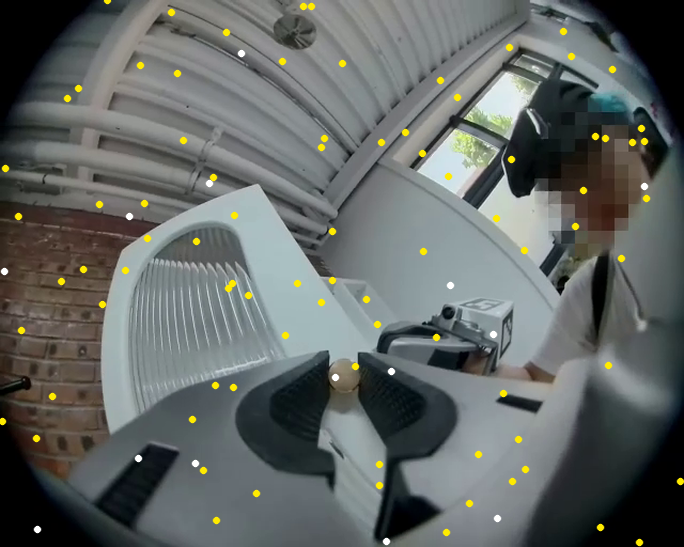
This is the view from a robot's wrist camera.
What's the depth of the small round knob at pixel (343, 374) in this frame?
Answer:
10.3 centimeters
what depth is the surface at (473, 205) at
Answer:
110.1 centimeters
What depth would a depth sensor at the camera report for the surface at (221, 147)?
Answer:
75.7 centimeters
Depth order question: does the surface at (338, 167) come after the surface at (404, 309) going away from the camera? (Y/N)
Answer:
Y
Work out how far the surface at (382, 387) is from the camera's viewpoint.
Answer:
8.0 centimeters
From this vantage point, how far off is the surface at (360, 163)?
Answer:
129.6 centimeters
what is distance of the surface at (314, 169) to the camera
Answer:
130.1 centimeters
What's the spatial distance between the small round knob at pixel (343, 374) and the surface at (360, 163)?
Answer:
160.9 centimeters
